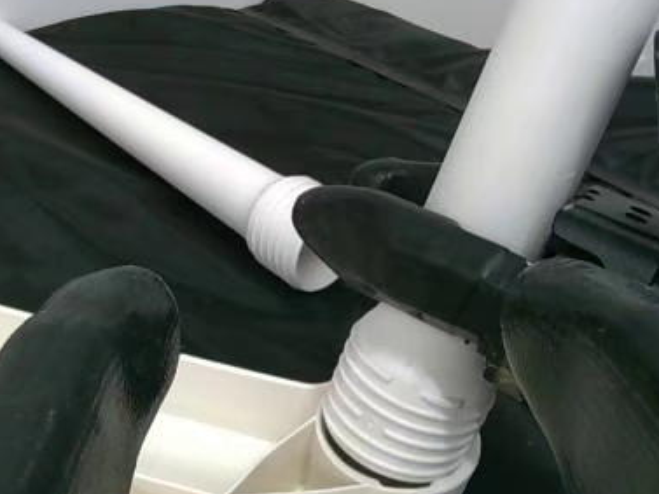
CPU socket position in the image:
not visible
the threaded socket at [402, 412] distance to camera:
0.217 meters
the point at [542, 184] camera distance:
0.196 meters
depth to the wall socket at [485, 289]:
no wall socket in this image
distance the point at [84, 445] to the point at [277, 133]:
0.457 meters
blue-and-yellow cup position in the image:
not found
